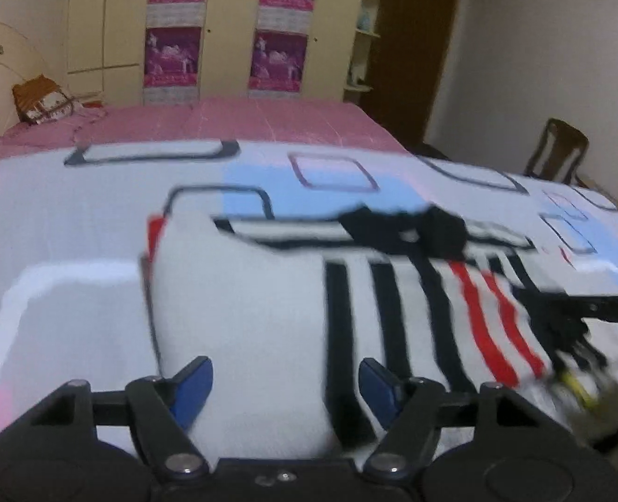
Question: Is point 28,237 at less than 0.1 m from the camera?
Answer: no

Question: From where the camera is, is point 242,181 the more distant one compared to point 59,340?
Answer: yes

Question: Estimate how far from the lens point 229,431 is. (in meters)
Answer: 0.145 m

Question: From this vantage point, how far off is point 492,350 in meters?
Answer: 0.210 m

Question: What distance is point 246,153 from the camera at in meters?
Answer: 0.461 m

Question: Please report the distance between the lens and point 294,378. (in meters)
Answer: 0.174 m

Question: Based on this photo, what's the distance between point 246,153 and point 229,431 in meters?
Answer: 0.390 m

